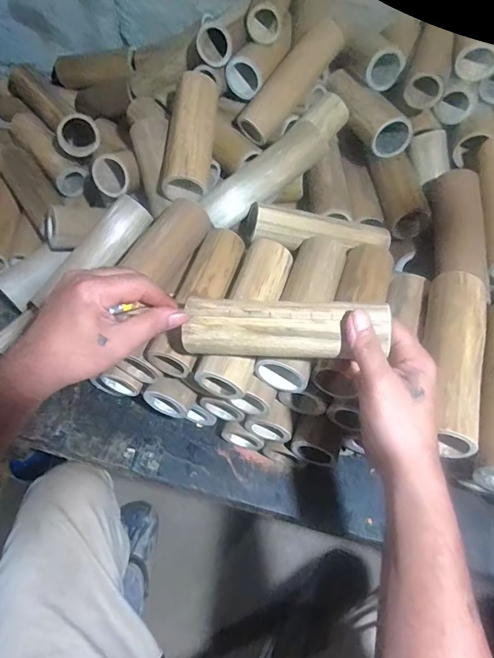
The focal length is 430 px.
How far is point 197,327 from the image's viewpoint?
37.5cm

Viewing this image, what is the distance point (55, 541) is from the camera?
496 mm

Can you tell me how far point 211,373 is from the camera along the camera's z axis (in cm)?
40.9

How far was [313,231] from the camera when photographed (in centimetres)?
51.7

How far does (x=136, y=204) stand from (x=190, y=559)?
766mm

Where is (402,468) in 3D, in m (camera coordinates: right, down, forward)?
(0.111, 0.099, 0.306)

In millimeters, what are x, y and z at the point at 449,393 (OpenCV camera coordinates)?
(170, 55, 362)

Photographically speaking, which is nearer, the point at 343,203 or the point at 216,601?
the point at 343,203

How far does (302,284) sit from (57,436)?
0.367 meters

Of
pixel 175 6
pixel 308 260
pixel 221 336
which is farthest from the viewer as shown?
pixel 175 6

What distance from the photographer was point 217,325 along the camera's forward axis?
1.220 feet

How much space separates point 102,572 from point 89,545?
35 mm

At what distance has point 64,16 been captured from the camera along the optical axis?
2.896 feet

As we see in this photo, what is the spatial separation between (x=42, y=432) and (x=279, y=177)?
444 mm

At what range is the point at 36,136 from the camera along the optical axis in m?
0.695

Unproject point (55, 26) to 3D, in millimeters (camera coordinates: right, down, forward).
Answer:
(-400, -630, 898)

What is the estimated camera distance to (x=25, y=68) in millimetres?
908

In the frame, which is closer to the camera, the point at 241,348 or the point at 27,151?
the point at 241,348

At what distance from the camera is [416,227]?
57.3cm

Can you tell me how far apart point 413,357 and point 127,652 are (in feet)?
1.544

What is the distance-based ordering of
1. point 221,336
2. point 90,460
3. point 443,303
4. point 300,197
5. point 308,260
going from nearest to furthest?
point 221,336, point 443,303, point 308,260, point 90,460, point 300,197

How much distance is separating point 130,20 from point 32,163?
39.7 centimetres

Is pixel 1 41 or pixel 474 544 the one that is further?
pixel 1 41
